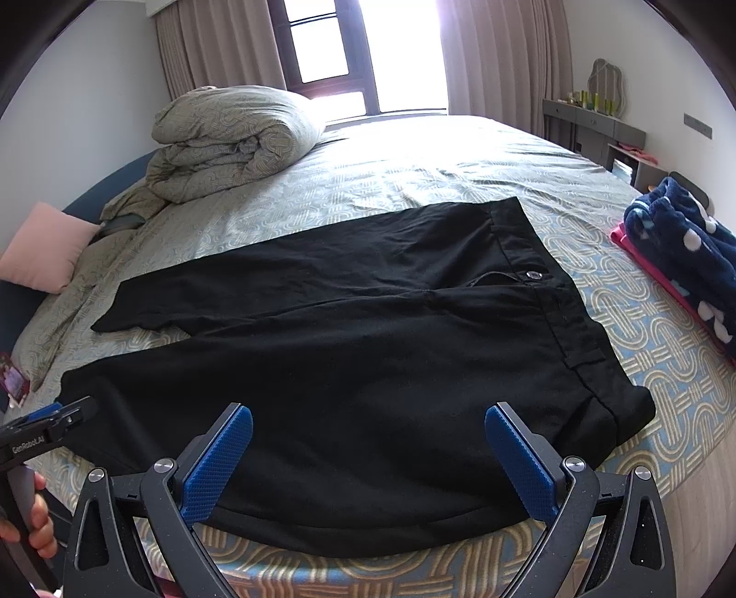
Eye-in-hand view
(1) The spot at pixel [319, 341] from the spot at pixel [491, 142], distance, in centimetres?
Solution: ~91.1 cm.
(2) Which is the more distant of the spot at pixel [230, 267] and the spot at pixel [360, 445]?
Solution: The spot at pixel [230, 267].
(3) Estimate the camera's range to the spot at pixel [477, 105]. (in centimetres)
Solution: ~190.0 cm.
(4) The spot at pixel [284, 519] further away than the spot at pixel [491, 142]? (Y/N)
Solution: N.
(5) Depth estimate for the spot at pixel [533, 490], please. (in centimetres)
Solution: ~6.3 cm.
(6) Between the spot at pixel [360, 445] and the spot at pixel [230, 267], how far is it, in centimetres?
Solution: ~35.8 cm.
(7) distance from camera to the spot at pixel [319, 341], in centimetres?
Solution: ~24.0 cm.
